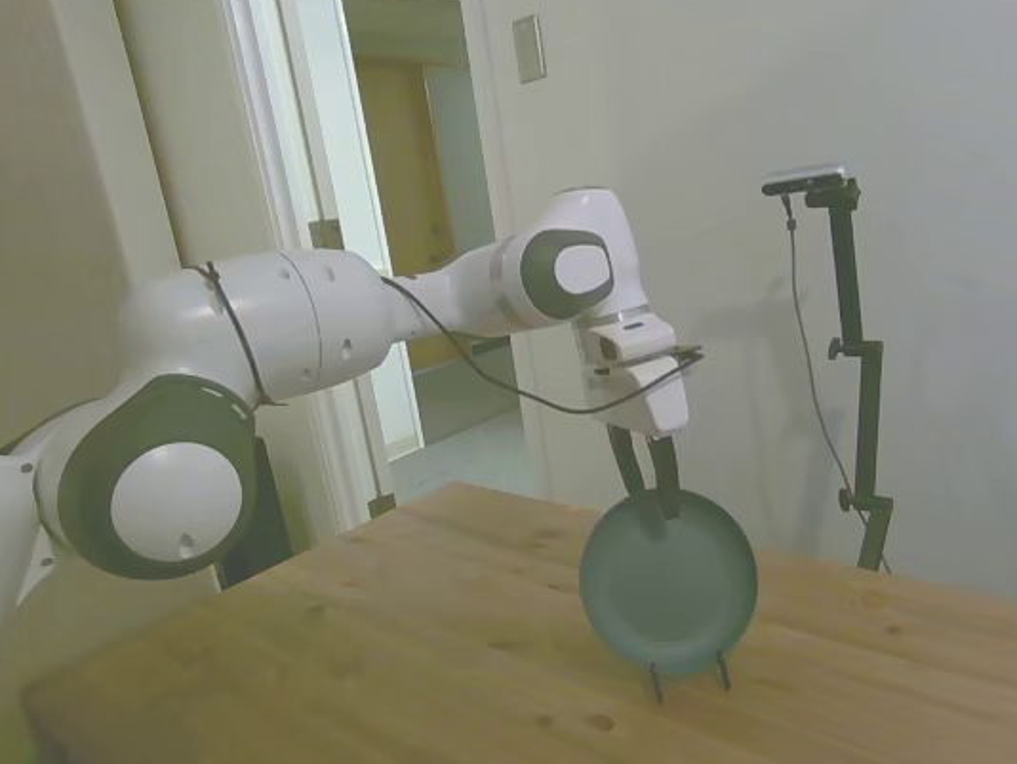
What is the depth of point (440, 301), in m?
0.744
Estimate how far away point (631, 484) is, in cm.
86.6
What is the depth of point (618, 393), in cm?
79.4
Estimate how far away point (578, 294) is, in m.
0.694
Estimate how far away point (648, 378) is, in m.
0.716
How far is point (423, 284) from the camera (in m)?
0.730
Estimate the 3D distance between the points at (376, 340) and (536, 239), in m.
0.199
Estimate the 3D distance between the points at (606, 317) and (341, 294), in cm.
30.1
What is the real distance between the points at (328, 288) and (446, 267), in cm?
24.4
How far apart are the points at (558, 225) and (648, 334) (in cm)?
13.5
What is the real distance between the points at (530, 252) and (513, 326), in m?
0.088
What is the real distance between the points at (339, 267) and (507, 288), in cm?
18.9
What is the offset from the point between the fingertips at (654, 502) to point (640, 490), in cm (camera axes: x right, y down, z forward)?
-1.1, -0.8, 3.8
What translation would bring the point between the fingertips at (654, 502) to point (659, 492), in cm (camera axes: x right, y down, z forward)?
0.0, -1.7, -5.2
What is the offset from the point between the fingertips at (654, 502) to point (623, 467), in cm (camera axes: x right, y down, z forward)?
-3.1, -3.5, 3.2
